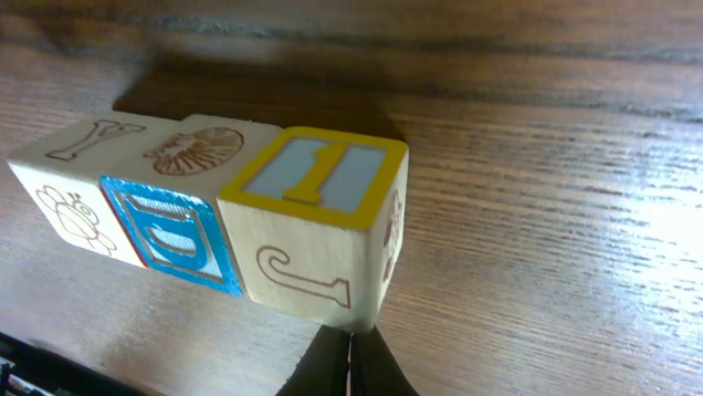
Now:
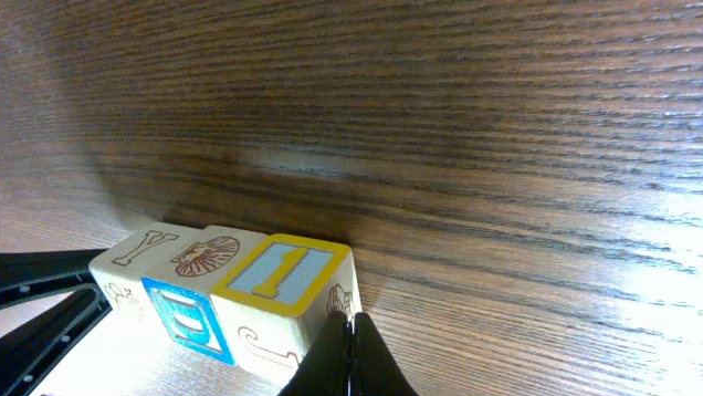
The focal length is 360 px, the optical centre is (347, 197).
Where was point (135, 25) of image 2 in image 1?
out of view
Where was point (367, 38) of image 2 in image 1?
out of view
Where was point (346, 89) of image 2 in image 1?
out of view
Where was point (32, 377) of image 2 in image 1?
out of view
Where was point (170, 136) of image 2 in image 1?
out of view
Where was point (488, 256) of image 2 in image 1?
[541, 25]
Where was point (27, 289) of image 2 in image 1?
out of view
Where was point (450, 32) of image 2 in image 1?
out of view
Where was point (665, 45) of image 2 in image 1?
out of view
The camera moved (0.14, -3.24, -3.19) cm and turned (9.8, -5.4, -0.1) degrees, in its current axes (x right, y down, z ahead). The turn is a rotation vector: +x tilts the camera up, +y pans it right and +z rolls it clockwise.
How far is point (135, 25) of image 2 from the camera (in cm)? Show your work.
Match in image 1: out of view, so can't triangulate
Depth ≈ 10.6 cm
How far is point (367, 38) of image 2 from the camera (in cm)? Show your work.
Match in image 1: out of view, so can't triangulate
Depth ≈ 7.9 cm
